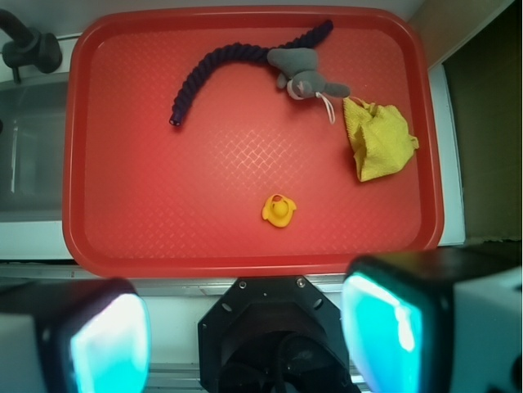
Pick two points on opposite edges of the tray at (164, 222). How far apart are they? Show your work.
Physical span ≈ 39.7 cm
Opposite edges: (65, 144), (435, 139)
Span in the image = √((435 − 65)² + (144 − 139)²) = 370 px
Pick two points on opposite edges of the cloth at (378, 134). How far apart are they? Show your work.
Physical span ≈ 6.7 cm
Opposite edges: (349, 141), (408, 127)
Span in the image = √((408 − 349)² + (141 − 127)²) = 61 px
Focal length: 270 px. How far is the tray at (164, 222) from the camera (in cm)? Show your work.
Distance from the camera = focal length × physical span ÷ span in the image = 270 × 39.7 ÷ 370 = 29.0 cm
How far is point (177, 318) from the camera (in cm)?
28.6
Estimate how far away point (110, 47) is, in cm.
29.8
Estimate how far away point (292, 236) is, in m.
0.282
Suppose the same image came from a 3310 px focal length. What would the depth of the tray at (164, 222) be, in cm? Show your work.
Distance from the camera = focal length × physical span ÷ span in the image = 3310 × 39.7 ÷ 370 = 355.2 cm
